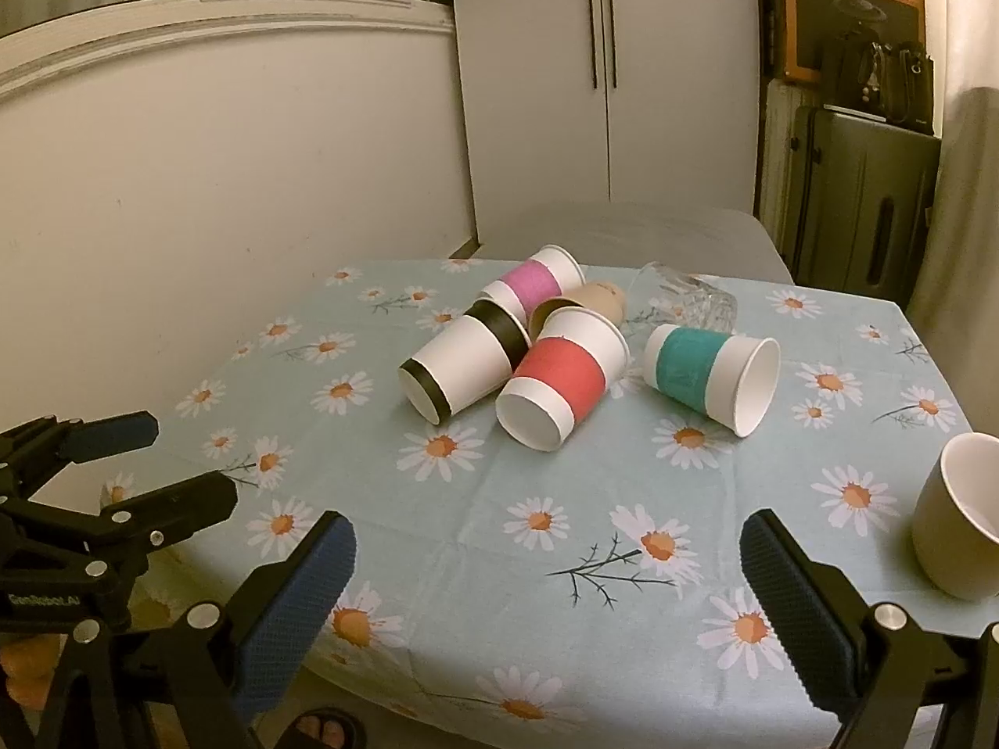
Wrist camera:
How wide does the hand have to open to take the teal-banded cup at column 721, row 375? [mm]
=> I'd estimate 60mm.
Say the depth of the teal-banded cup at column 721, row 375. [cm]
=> The depth is 31cm.
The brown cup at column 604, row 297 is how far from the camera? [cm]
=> 41cm, roughly.
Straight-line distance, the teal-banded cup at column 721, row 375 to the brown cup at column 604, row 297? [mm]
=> Close to 141mm.
